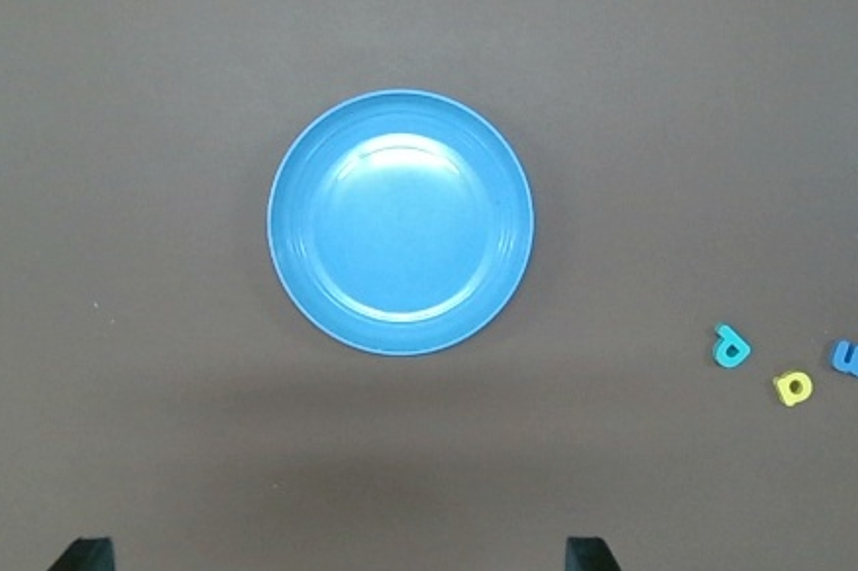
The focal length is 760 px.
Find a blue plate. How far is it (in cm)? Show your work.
Pixel: (399, 210)
Opposite edges: (269, 222), (533, 222)
Span in pixels = 533 - 269 = 264 px
Real span: about 19.5 cm
Depth = focal length * real span / span in pixels = 760 * 19.5 / 264 = 56.1 cm
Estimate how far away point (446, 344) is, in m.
0.572
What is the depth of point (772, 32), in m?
0.572
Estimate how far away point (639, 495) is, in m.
0.605
